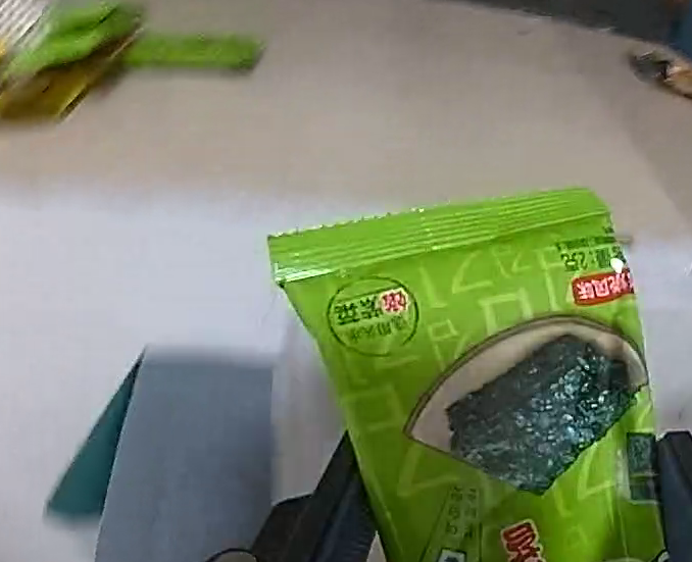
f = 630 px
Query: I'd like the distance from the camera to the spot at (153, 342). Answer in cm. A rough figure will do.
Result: Depth: 42 centimetres.
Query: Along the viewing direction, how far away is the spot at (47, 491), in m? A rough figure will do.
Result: 0.56 metres from the camera.
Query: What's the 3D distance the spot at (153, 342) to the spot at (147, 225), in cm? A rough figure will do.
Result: 9 centimetres or so.
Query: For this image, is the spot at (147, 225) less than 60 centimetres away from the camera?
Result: yep
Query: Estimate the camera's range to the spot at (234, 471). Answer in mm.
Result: Maybe 366 millimetres.
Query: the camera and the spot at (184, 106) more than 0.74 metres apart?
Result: nope
